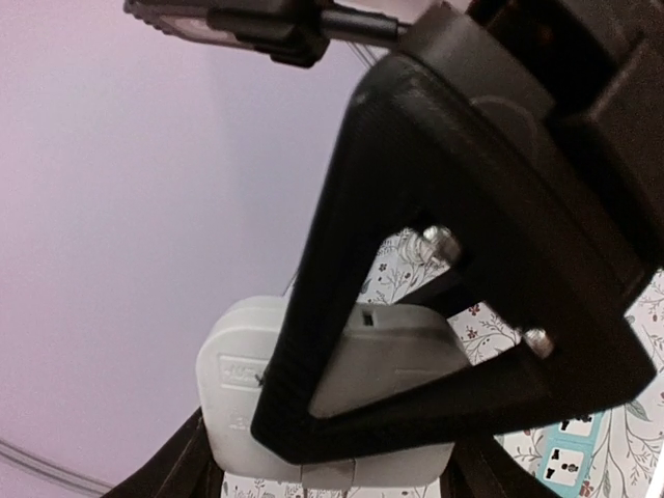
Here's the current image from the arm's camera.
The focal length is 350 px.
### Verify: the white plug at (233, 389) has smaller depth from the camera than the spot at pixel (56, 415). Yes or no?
Yes

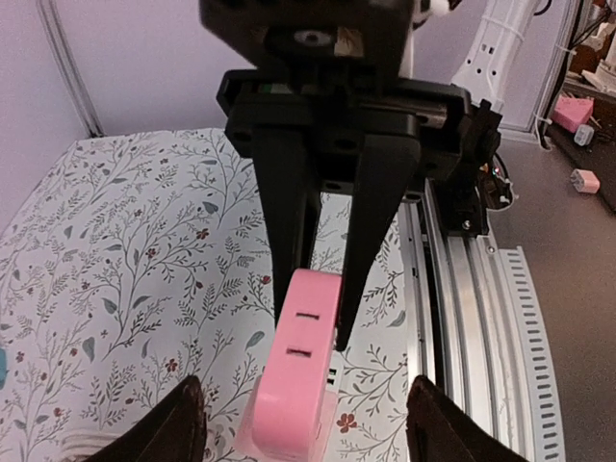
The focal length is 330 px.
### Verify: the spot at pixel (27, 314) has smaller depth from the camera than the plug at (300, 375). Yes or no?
No

